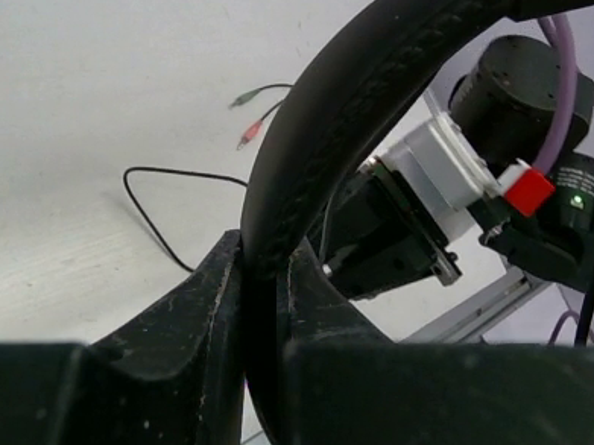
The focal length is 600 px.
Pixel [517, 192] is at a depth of 27cm.
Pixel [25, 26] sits 55cm from the camera.
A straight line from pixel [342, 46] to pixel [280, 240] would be 4cm long.
